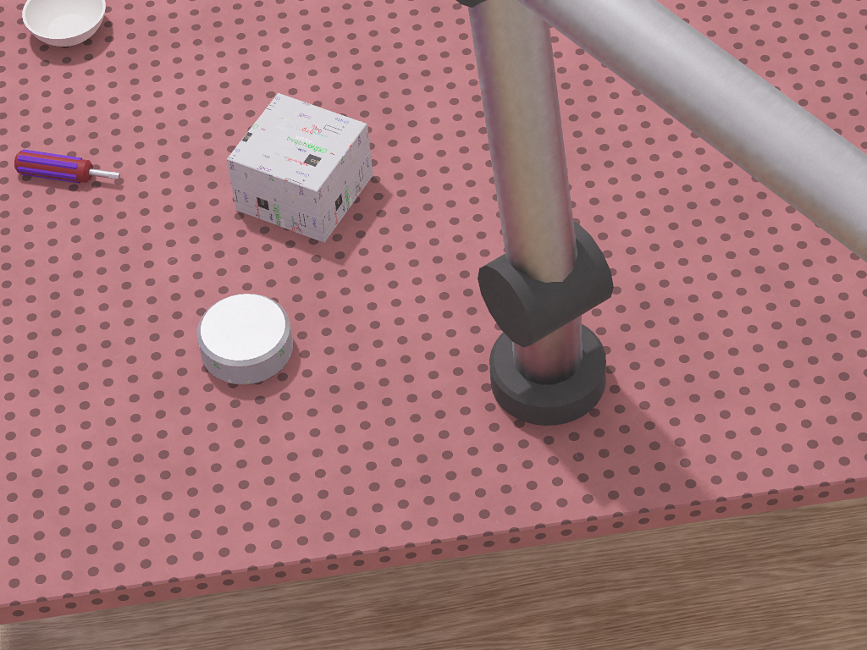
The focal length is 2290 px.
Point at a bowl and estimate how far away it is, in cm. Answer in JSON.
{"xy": [63, 19], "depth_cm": 239.2}
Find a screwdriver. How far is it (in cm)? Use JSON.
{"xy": [57, 167], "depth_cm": 223.6}
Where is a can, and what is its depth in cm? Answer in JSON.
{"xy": [245, 338], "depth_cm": 206.8}
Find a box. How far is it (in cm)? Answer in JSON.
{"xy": [300, 167], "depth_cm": 214.5}
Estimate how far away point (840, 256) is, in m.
2.135
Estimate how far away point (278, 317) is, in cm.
208.2
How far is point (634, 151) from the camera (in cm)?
223.4
